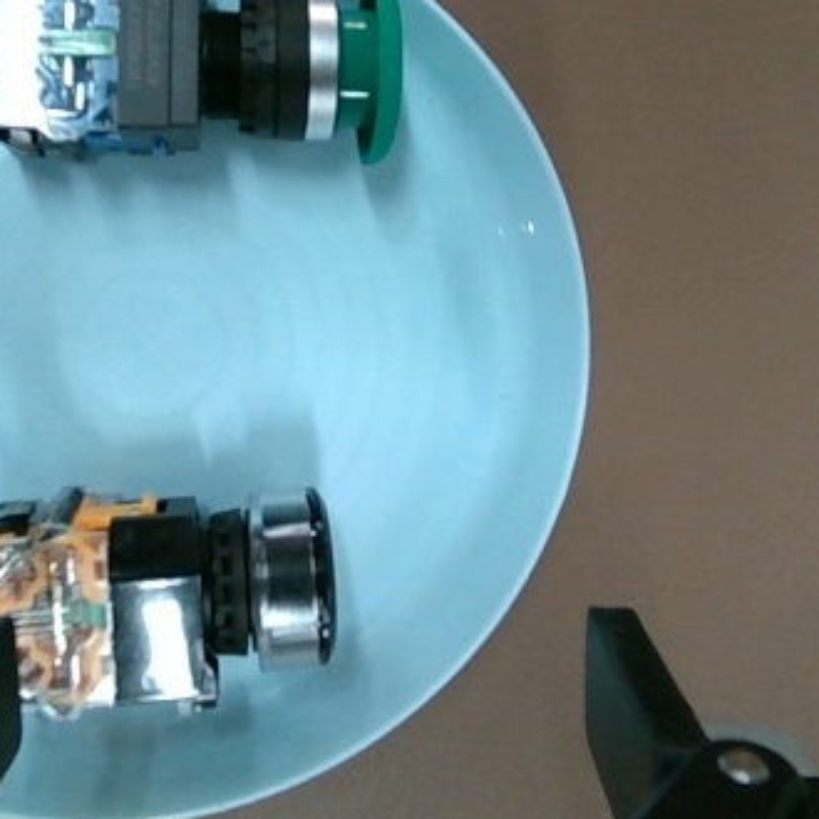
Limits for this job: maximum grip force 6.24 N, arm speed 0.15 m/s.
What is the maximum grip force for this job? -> 6.24 N
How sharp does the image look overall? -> Slightly soft and grainy
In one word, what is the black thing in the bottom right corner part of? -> Gripper
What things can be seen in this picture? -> Two push-button switches, a plate, black gripper fingers, a brown surface
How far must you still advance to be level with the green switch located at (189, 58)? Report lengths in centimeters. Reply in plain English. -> The green switch located at (189, 58): 2.4 cm.
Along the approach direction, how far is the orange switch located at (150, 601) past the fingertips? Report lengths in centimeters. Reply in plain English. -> Roughly 1.3 cm ahead of the tips.
